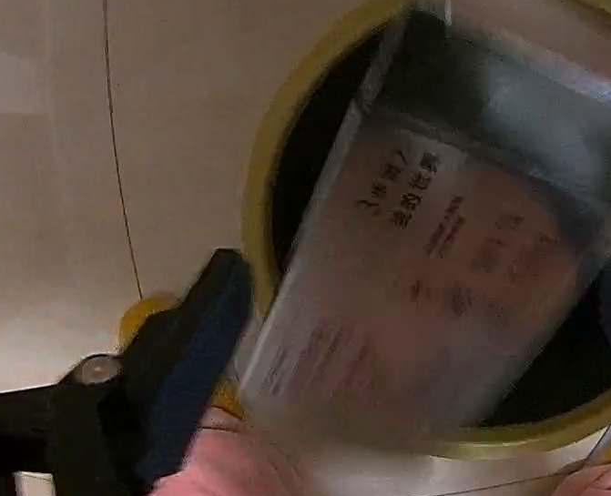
Is the point at x=30, y=236 more than 28 centimetres from where the picture was taken? Answer yes or no. Answer: Yes
how far is it the point at x=208, y=165 to the point at x=195, y=235
Say it as you would aloud. Answer: Eight centimetres
the depth at the point at x=232, y=297? Say it as you would aloud. Answer: Eleven centimetres
Find the depth of the point at x=148, y=287. Say it as you would aloud. Answer: Sixty-two centimetres
Could you estimate how far the point at x=208, y=165 is from the camera? Say it as you would aloud. Answer: Fifty-seven centimetres
So how far is the point at x=232, y=297 from the point at x=148, y=287? Say it as you would aloud. Answer: Fifty-three centimetres
What is the distance between the camera and the point at x=195, y=235? Say it as you would aloud. Answer: Fifty-nine centimetres
How far are the point at x=30, y=236 and the point at x=136, y=186 from each other? Say it as you would aloud. Answer: Seventeen centimetres
